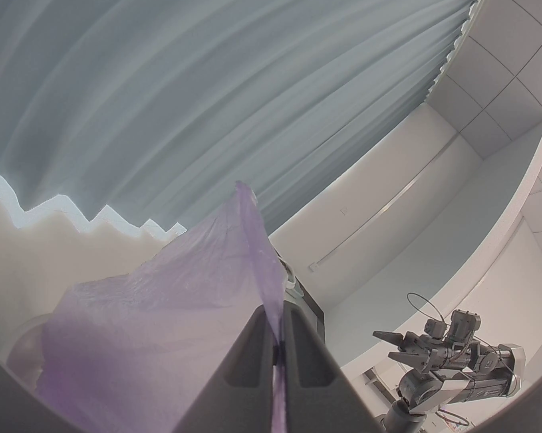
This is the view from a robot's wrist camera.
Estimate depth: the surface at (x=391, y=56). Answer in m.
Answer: About 0.779 metres.
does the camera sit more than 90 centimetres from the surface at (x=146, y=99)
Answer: No.
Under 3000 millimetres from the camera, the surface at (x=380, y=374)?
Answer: Yes.
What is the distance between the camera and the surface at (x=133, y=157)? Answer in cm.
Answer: 49.5 centimetres.
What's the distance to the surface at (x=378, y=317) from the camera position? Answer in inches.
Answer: That's 49.0 inches.
